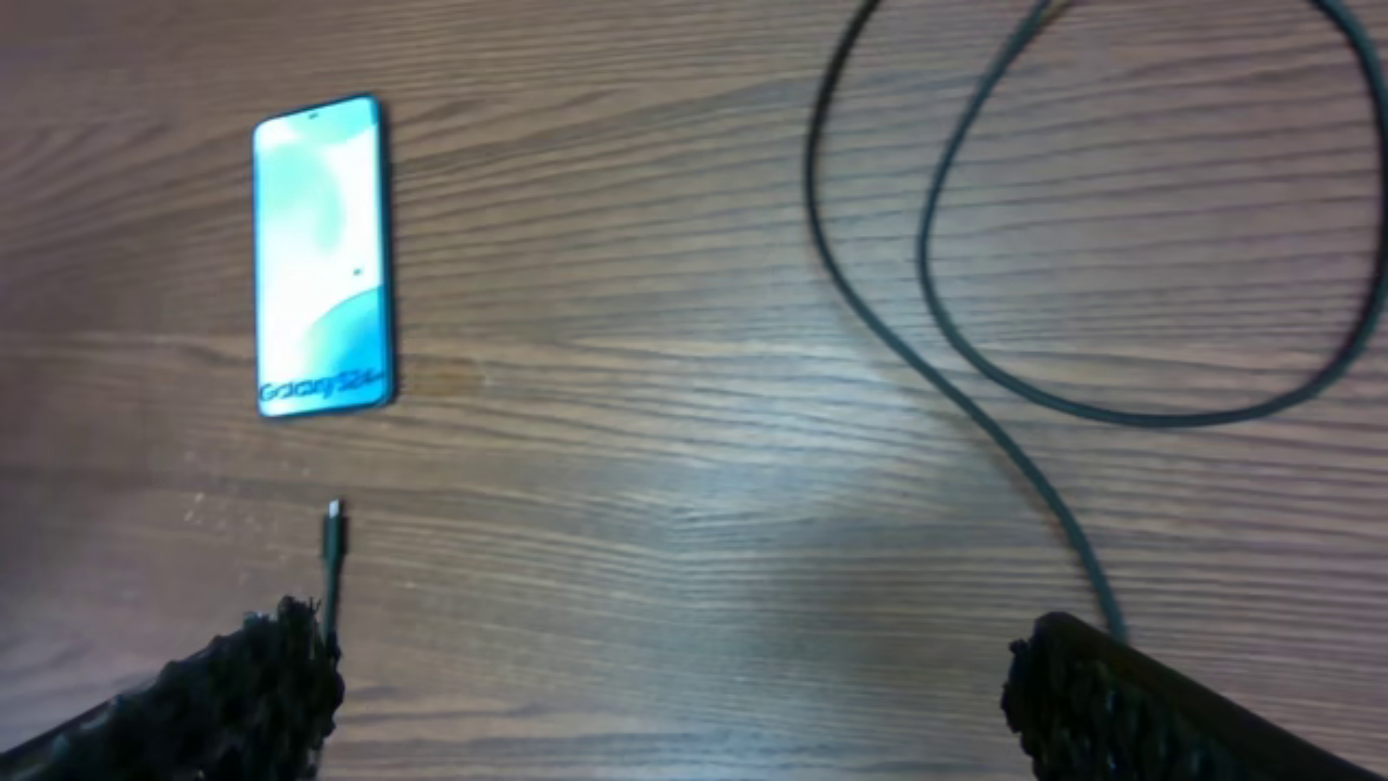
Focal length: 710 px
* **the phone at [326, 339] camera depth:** 34.2 cm
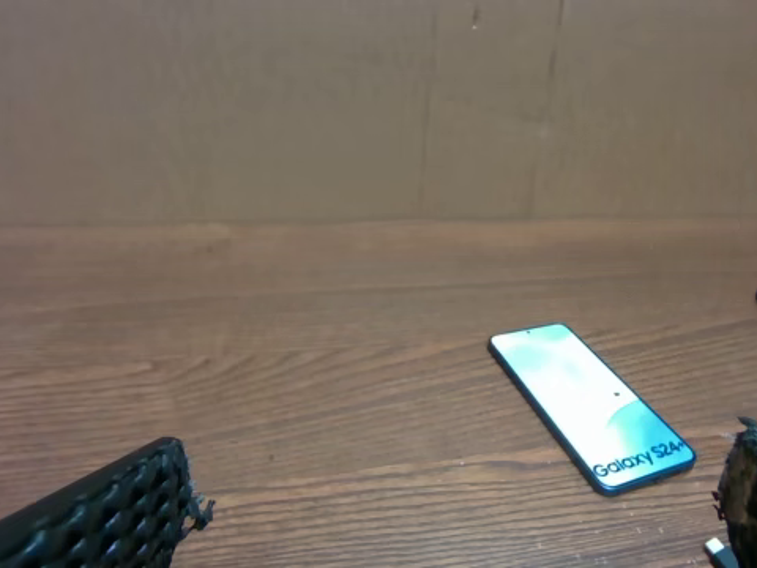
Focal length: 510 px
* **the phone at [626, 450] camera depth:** 32.2 cm
